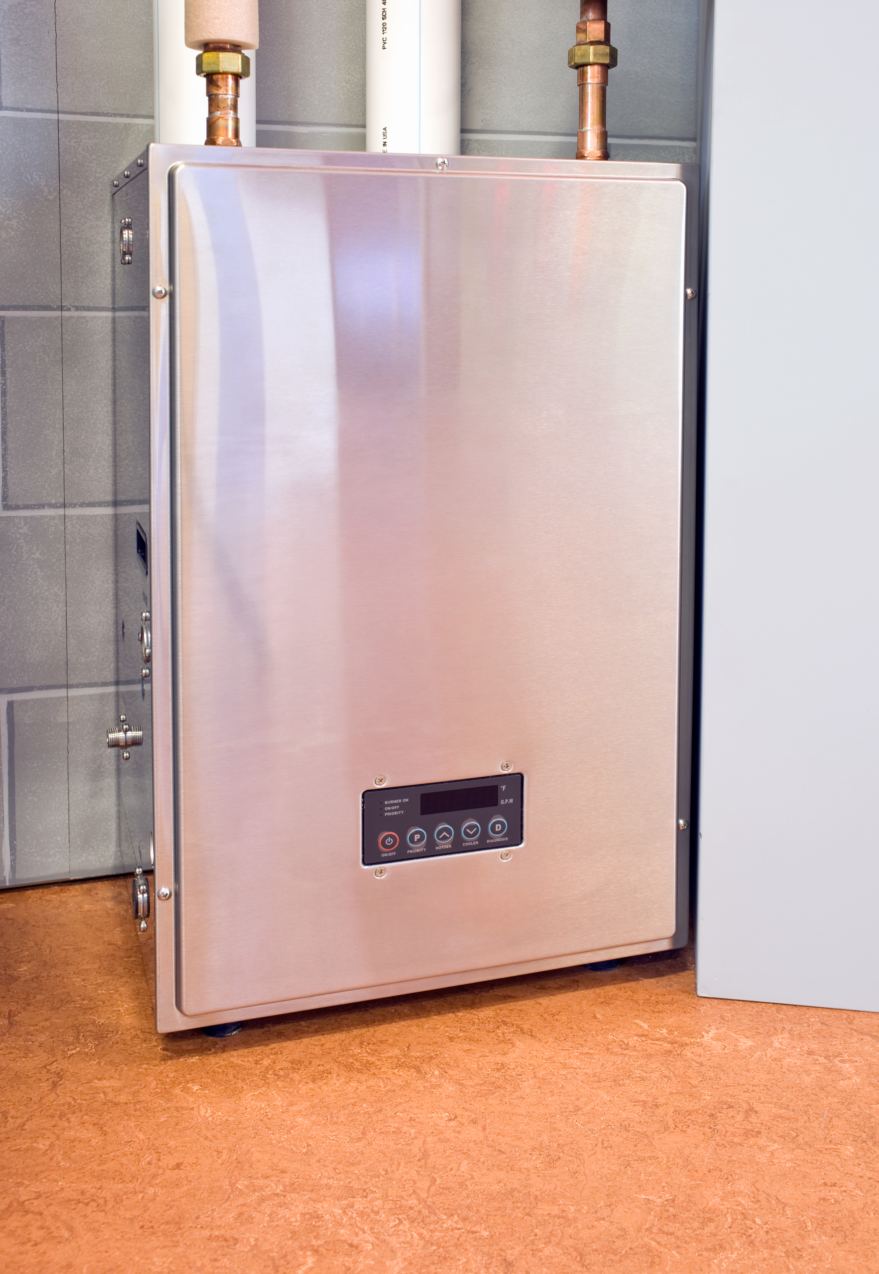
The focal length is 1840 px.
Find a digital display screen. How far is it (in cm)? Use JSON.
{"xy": [459, 799], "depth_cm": 156.6}
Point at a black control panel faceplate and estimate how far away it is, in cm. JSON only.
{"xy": [442, 818], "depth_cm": 156.6}
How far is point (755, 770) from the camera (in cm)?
159.6
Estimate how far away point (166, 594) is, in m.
1.484
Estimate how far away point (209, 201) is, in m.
1.430
